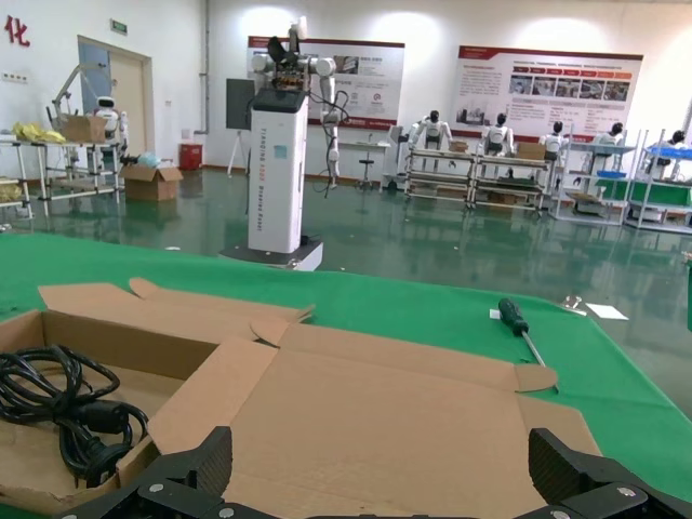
**Tell which is farther away: the spot at pixel (667, 333) or the spot at pixel (599, 112).**
the spot at pixel (599, 112)

**Report the depth value at the spot at pixel (109, 490). Report lengths in metres. Round it.**
0.3 meters

**I need to know which is nearer the camera, the spot at pixel (294, 50) or the spot at pixel (172, 17).**
the spot at pixel (294, 50)

**What is the distance between the camera and the spot at pixel (582, 136) (metres)? Round it.**
6.0 meters

**What's the camera's distance to the spot at pixel (375, 67) (metres)? Round it.**
6.3 meters

